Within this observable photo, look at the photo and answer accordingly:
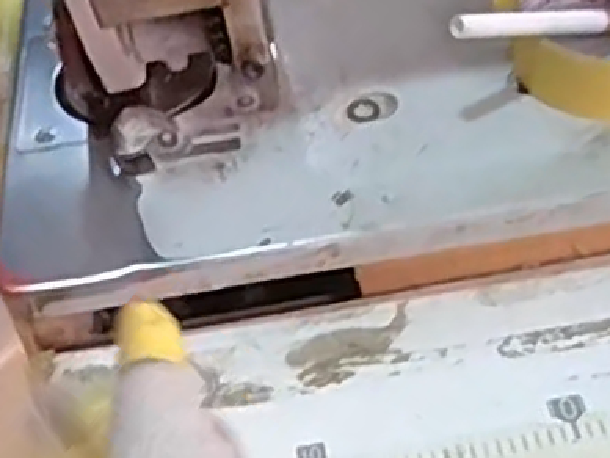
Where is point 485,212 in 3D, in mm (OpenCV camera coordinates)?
(70, -6, 361)

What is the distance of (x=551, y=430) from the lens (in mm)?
353

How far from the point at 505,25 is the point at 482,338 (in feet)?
0.412

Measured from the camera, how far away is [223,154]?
0.394 m

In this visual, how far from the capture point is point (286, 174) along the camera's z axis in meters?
0.383

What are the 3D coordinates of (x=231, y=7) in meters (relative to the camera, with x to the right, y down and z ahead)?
(-0.028, -0.086, 0.367)

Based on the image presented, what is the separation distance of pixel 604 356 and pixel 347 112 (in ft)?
0.485

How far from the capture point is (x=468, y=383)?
0.371 metres

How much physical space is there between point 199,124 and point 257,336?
0.094m

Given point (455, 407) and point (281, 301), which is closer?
point (455, 407)

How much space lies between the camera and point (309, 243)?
0.361 m

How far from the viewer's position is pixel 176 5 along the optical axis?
14.29 inches

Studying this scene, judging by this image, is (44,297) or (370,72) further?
(370,72)

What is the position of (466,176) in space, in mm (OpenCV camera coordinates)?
(64, -21, 369)

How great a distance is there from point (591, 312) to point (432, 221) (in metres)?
0.083

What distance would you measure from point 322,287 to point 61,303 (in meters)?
0.110

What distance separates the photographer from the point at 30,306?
37.0 centimetres

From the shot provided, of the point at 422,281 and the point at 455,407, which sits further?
the point at 422,281

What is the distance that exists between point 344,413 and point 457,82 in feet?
0.495

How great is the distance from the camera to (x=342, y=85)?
0.414m

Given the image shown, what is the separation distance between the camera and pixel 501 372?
14.68 inches
